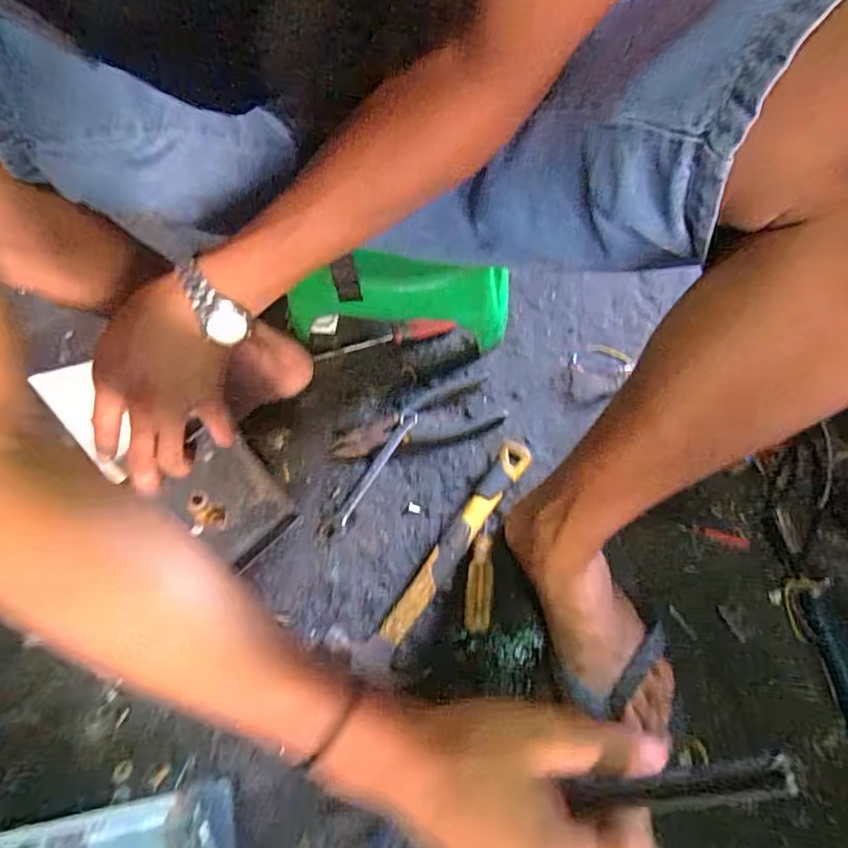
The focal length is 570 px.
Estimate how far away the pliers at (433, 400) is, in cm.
66.0
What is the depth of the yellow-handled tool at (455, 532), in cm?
57.6
